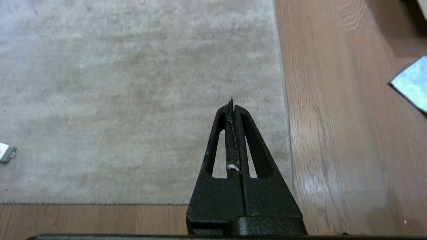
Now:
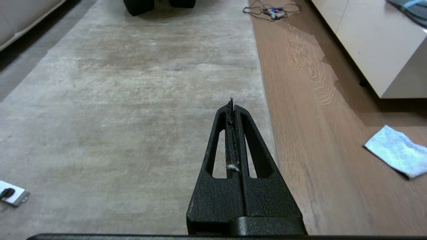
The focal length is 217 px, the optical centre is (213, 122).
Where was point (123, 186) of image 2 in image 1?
[115, 137]
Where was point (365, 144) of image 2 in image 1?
[392, 80]
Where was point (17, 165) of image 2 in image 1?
out of view
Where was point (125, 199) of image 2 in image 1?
[119, 152]
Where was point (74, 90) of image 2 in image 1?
[38, 20]
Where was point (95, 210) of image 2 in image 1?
[90, 164]
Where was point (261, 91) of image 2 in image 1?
[271, 12]
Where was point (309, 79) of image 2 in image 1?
out of view
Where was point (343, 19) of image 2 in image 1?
out of view
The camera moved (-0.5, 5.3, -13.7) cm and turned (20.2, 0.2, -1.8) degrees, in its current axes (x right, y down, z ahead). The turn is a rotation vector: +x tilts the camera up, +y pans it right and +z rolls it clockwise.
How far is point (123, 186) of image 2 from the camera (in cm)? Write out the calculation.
Match in image 1: (115, 137)
Lens distortion: small
Corrected for the turn = (115, 137) rotated by (-20.2, -0.2, 1.8) degrees = (103, 216)
Shift in y = 216 - 186 = 30 px
Pixels from centre = 216 - 122 = 94 px
Depth = (focal length * move down - pixels from centre * move ahead) / shift = (217 * 5.3 - 94 * (-13.7)) / 30 = (1150.1 - (-1287.8)) / 30 = 2437.9 / 30 = 81.3 cm
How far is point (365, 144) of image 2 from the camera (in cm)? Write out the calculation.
Match in image 1: (392, 80)
Lens distortion: small
Corrected for the turn = (392, 80) rotated by (-20.2, -0.2, 1.8) degrees = (391, 163)
Shift in x = 391 - 365 = 26 px
Pixels from centre = 391 - 213 = 178 px
Depth = (focal length * move right - pixels from centre * move ahead) / shift = (217 * (-0.5) - 178 * (-13.7)) / 26 = (-108.5 - (-2438.6)) / 26 = 2330.1 / 26 = 89.6 cm
